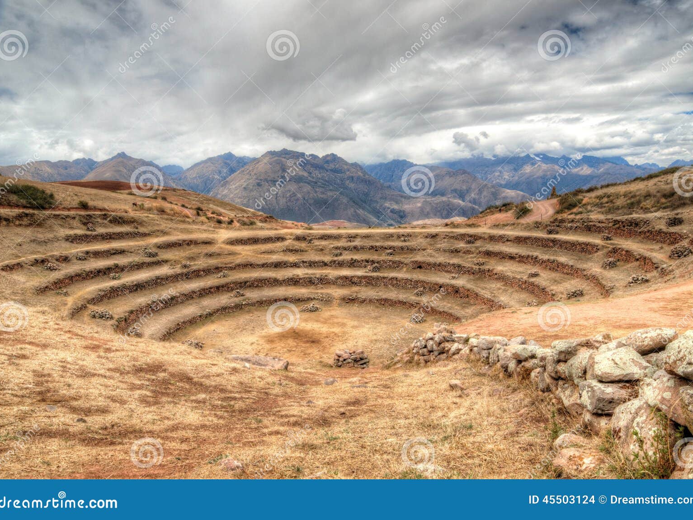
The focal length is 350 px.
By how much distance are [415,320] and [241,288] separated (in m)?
19.4

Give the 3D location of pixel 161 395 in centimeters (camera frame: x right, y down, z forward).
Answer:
(-603, 444, 1145)

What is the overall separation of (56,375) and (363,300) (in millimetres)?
28157

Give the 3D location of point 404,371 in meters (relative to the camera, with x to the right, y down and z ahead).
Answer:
(3.01, 5.75, 17.93)

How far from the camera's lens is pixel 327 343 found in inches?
1103

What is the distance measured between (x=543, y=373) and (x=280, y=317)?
27.6 m

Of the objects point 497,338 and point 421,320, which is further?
point 421,320

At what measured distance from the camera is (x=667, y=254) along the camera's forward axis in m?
27.8

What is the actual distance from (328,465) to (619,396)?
5886mm

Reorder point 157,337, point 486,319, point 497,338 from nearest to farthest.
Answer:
point 497,338, point 486,319, point 157,337

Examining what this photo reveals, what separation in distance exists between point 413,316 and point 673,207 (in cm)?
2897

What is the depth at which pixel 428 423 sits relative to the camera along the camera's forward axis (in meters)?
9.43

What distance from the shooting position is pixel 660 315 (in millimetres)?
15154

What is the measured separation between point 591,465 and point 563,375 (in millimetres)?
3768

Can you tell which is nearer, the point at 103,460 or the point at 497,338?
the point at 103,460

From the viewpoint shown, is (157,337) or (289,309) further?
(289,309)

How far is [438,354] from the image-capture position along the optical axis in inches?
719

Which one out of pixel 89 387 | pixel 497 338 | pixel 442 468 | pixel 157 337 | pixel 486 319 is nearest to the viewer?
pixel 442 468

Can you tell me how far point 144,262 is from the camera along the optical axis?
37.7 metres

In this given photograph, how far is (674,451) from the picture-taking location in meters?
4.88

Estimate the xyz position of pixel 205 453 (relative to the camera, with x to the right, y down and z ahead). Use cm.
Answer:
(-314, 431, 780)

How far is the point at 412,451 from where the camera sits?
25.1 ft

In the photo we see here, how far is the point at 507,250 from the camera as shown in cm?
3831
